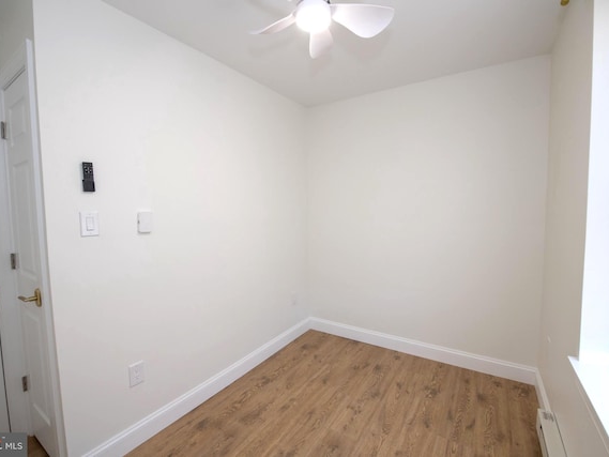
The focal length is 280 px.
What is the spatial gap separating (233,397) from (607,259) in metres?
2.30

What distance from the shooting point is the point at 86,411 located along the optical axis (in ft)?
4.78

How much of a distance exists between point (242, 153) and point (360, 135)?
4.07ft

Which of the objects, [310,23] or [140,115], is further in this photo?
[140,115]

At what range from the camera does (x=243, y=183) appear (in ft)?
7.87

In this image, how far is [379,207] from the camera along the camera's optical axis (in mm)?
2822

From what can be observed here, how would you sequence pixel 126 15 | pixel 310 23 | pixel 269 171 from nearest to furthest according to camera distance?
1. pixel 310 23
2. pixel 126 15
3. pixel 269 171

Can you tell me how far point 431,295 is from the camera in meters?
2.63

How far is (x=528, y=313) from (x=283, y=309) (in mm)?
2092

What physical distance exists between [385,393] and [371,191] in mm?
1770

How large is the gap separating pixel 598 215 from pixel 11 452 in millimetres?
3012

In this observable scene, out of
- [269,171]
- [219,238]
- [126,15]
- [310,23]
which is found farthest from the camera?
[269,171]

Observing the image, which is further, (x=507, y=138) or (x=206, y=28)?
(x=507, y=138)

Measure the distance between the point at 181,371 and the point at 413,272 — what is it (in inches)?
83.2

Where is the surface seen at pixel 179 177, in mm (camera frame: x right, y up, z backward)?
(-850, 348, -1879)

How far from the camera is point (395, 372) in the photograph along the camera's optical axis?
8.02ft

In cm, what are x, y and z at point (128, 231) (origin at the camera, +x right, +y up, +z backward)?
(-103, -2, -162)

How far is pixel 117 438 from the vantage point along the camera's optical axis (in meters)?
1.57

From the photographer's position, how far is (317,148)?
3.15 m

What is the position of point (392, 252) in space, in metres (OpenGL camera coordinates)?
(0.85, -0.23, -2.79)

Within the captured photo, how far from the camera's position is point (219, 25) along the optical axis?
1.70 metres

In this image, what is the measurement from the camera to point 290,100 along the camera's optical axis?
9.61 feet

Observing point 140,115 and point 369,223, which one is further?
point 369,223
